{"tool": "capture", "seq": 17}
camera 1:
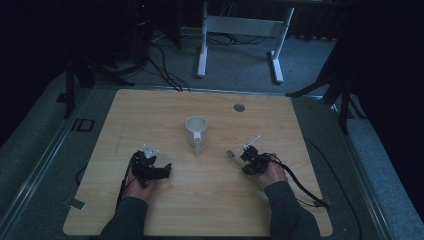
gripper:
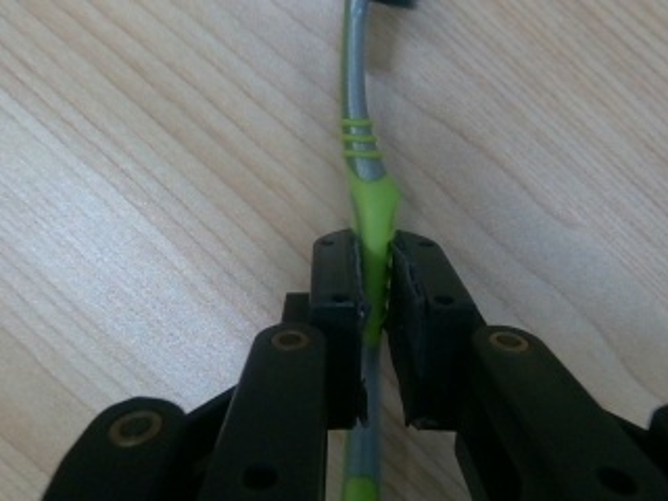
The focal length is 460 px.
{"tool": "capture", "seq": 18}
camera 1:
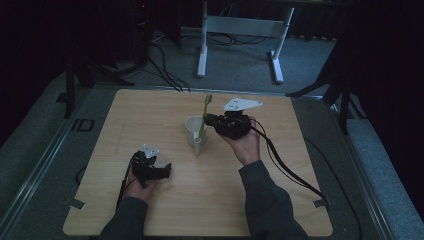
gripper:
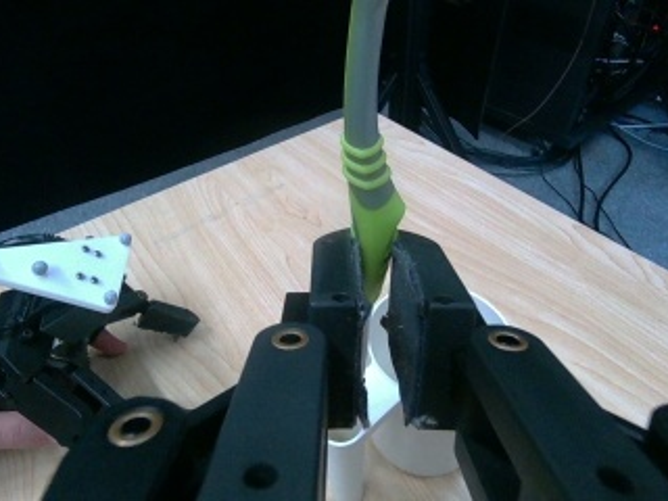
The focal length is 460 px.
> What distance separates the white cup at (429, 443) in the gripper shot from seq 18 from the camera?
243 millimeters.
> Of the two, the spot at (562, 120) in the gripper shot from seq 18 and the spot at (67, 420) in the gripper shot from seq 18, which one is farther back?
The spot at (562, 120) in the gripper shot from seq 18.
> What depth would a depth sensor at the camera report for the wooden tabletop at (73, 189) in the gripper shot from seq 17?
114 millimeters.
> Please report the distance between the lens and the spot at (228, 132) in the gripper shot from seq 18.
1026 millimeters.
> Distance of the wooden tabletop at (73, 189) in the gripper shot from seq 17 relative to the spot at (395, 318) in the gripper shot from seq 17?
87 millimeters.
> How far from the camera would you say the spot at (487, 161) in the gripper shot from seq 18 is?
1564 millimeters.
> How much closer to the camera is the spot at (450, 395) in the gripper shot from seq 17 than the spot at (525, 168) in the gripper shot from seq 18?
1460 millimeters.
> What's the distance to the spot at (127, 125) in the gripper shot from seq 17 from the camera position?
115 millimeters.
